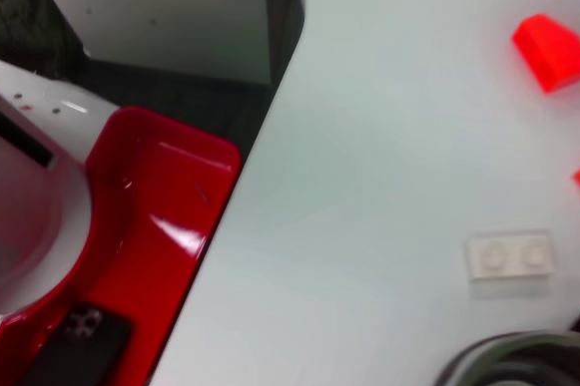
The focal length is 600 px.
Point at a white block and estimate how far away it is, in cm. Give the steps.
Position in the image: (520, 252)
Opposite edges: (466, 257), (551, 252)
Apparent size = √((551 - 466)² + (257 - 252)²) = 85 px
Actual size ≈ 3.5 cm
Distance = focal length · actual size / apparent size = 600 · 3.5 / 85 = 24.7 cm
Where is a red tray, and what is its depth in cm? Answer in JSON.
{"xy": [163, 177], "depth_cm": 79.9}
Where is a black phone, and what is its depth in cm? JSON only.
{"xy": [74, 361], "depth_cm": 68.6}
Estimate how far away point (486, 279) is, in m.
0.254
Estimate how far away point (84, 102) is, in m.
0.821
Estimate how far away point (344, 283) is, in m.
0.254
